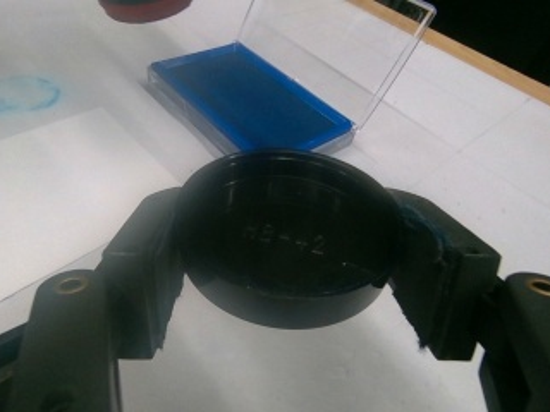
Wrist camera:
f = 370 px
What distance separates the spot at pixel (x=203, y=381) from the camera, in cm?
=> Around 14.9 cm
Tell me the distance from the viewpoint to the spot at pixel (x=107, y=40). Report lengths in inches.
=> Around 12.4 in
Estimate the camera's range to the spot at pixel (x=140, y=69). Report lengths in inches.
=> Around 11.5 in
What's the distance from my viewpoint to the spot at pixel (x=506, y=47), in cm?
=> Around 151.1 cm
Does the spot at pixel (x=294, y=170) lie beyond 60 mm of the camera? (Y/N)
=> Y
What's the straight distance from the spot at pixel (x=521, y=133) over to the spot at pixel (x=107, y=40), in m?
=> Around 0.362 m
